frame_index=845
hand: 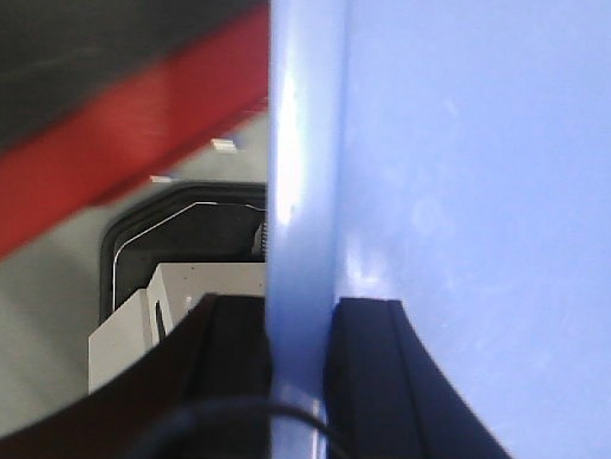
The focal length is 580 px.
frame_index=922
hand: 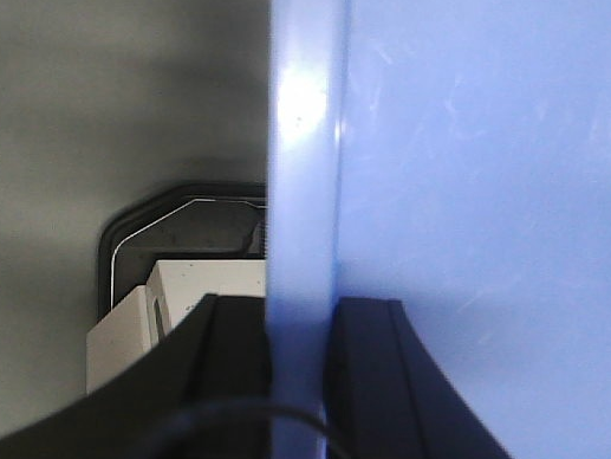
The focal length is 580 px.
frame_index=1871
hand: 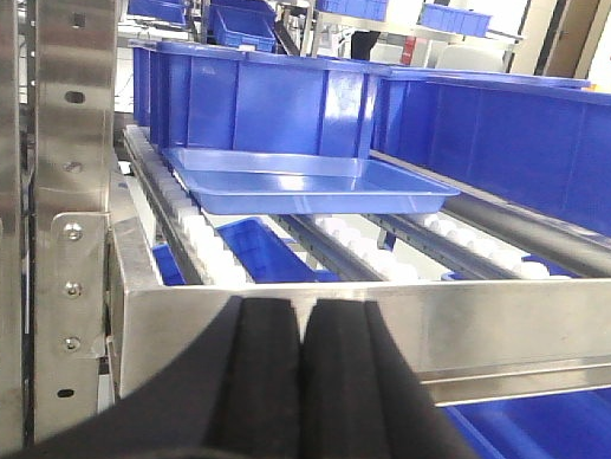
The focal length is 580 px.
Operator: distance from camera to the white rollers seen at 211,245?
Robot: 0.505 metres
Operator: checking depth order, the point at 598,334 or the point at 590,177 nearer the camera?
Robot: the point at 598,334
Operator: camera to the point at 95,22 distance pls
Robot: 0.360 metres
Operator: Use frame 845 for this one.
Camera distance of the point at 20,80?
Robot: 0.231 metres
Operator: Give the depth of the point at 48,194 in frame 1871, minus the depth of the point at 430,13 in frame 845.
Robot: 0.259 metres
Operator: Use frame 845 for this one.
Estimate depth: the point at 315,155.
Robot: 0.108 metres
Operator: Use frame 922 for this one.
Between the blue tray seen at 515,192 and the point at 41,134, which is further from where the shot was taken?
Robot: the point at 41,134
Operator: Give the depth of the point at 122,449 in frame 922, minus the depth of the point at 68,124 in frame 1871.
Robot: -0.313 metres
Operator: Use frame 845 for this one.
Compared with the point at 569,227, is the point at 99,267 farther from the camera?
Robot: yes
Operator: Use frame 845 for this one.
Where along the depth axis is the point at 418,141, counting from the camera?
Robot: 0.143 metres
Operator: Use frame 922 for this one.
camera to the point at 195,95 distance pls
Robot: 0.976 metres
